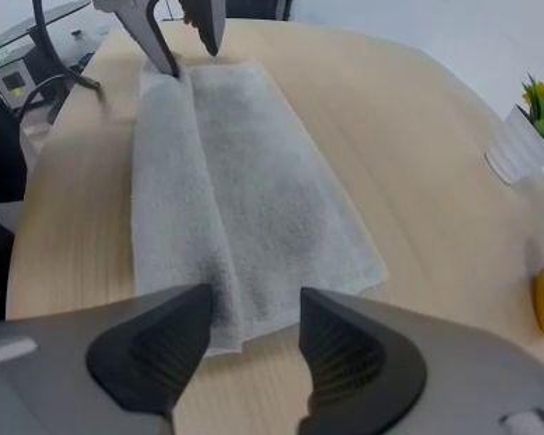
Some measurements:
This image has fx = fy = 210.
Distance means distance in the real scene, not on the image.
- From the spot at pixel x=396, y=74, how far is the spot at pixel x=252, y=30?
- roughly 31.2 centimeters
- From the spot at pixel x=288, y=337, how far is the spot at pixel x=232, y=95?
- roughly 23.1 centimeters
- From the spot at pixel x=251, y=360, how far is the spot at pixel x=139, y=301?
- roughly 7.2 centimeters
- Say how much deeper the spot at pixel x=288, y=337 sits than the spot at pixel x=139, y=301.
- roughly 4.6 centimeters
- The spot at pixel x=232, y=95 nearer to the lens than the spot at pixel x=251, y=360? Answer yes or no.
- no
